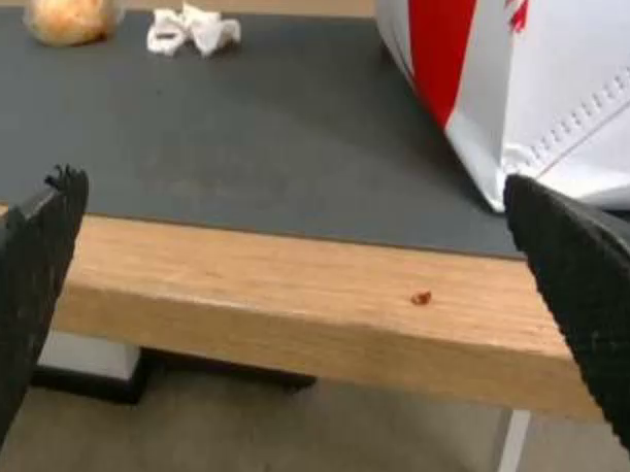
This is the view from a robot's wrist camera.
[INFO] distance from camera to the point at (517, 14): 9 in
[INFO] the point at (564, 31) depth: 10 in
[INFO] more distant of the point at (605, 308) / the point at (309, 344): the point at (309, 344)
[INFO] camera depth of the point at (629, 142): 10 in
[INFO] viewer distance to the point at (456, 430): 48 in
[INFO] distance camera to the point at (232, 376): 49 in
